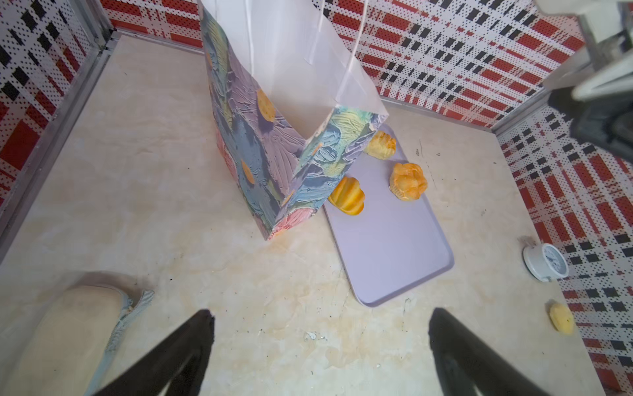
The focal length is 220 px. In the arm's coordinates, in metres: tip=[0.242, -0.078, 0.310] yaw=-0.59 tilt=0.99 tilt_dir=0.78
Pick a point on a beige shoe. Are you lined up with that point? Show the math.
Beige shoe: pixel (62, 336)
Spot straight below the gripper: (263, 324)
Gap right in the picture: about -0.220 m
Gap up in the picture: about -0.009 m
Picture right, in the arm's axes = (cos(yaw), sin(yaw)) = (cos(-0.59), sin(-0.59)) = (0.831, -0.556)
Picture up, in the arm's axes = (-sin(yaw), cos(yaw)) = (0.556, 0.831)
Move = gap right * picture right + gap up * picture up = -0.220 * (0.831, -0.556) + (-0.009) * (0.556, 0.831) = (-0.188, 0.115) m
Goal = tip + move = (0.242, -0.078) + (-0.188, 0.115) = (0.054, 0.037) m
Length of the move = sqrt((-0.188)^2 + 0.115^2) = 0.220 m
Lined up (within 0.02 m)? 0.220 >= 0.02, so no
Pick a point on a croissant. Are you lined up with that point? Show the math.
Croissant: pixel (348, 195)
Spot straight below the gripper: (263, 324)
Gap right in the picture: about 0.136 m
Gap up in the picture: about 0.209 m
Picture right, in the arm's axes = (cos(yaw), sin(yaw)) = (cos(-0.59), sin(-0.59)) = (0.831, -0.556)
Picture up, in the arm's axes = (-sin(yaw), cos(yaw)) = (0.556, 0.831)
Move = gap right * picture right + gap up * picture up = 0.136 * (0.831, -0.556) + 0.209 * (0.556, 0.831) = (0.229, 0.098) m
Goal = tip + move = (0.242, -0.078) + (0.229, 0.098) = (0.471, 0.020) m
Length of the move = sqrt(0.229^2 + 0.098^2) = 0.249 m
Lined up (within 0.02 m)? 0.249 >= 0.02, so no
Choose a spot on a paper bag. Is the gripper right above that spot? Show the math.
Paper bag: pixel (270, 144)
Spot straight below the gripper: (263, 324)
Gap right in the picture: about -0.027 m, ignoring height (the point only appears right of the landing spot because of the viewpoint)
Gap up in the picture: about 0.149 m
Picture right, in the arm's axes = (cos(yaw), sin(yaw)) = (cos(-0.59), sin(-0.59)) = (0.831, -0.556)
Picture up, in the arm's axes = (-sin(yaw), cos(yaw)) = (0.556, 0.831)
Move = gap right * picture right + gap up * picture up = -0.027 * (0.831, -0.556) + 0.149 * (0.556, 0.831) = (0.060, 0.139) m
Goal = tip + move = (0.242, -0.078) + (0.060, 0.139) = (0.302, 0.061) m
Length of the move = sqrt(0.060^2 + 0.139^2) = 0.151 m
Lined up (within 0.02 m)? 0.151 >= 0.02, so no
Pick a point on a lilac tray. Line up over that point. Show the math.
Lilac tray: pixel (394, 247)
Spot straight below the gripper: (263, 324)
Gap right in the picture: about 0.257 m
Gap up in the picture: about 0.136 m
Picture right, in the arm's axes = (cos(yaw), sin(yaw)) = (cos(-0.59), sin(-0.59)) = (0.831, -0.556)
Picture up, in the arm's axes = (-sin(yaw), cos(yaw)) = (0.556, 0.831)
Move = gap right * picture right + gap up * picture up = 0.257 * (0.831, -0.556) + 0.136 * (0.556, 0.831) = (0.289, -0.030) m
Goal = tip + move = (0.242, -0.078) + (0.289, -0.030) = (0.531, -0.108) m
Length of the move = sqrt(0.289^2 + (-0.030)^2) = 0.291 m
Lined up to begin with (within 0.02 m)? 0.291 >= 0.02, so no
